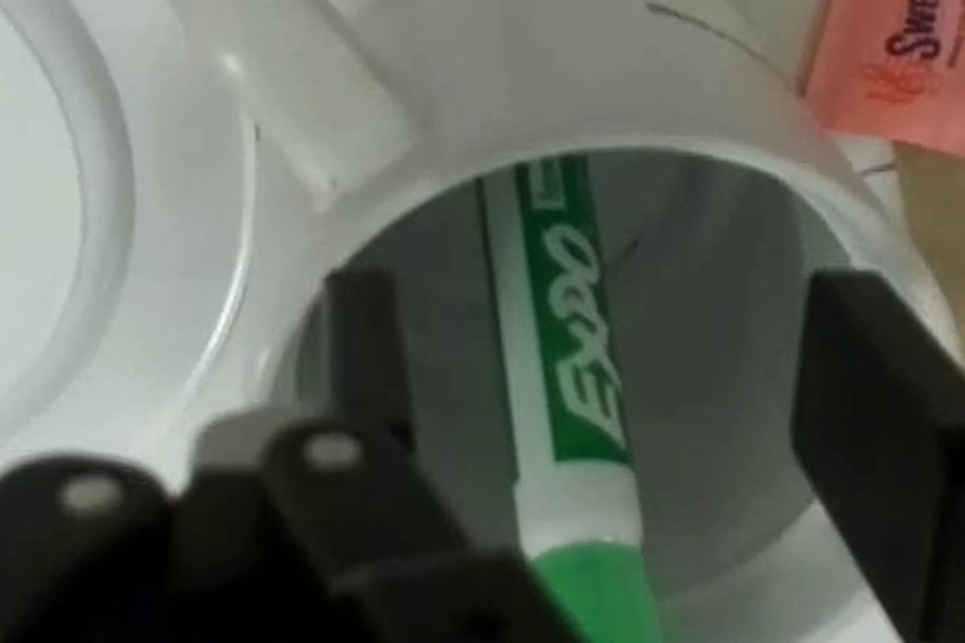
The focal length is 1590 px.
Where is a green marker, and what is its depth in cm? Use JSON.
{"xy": [581, 509], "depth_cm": 21.4}
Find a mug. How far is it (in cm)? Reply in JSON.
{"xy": [464, 53], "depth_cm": 20.3}
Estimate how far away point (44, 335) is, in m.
0.31
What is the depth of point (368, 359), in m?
0.14
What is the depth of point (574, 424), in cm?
22.1
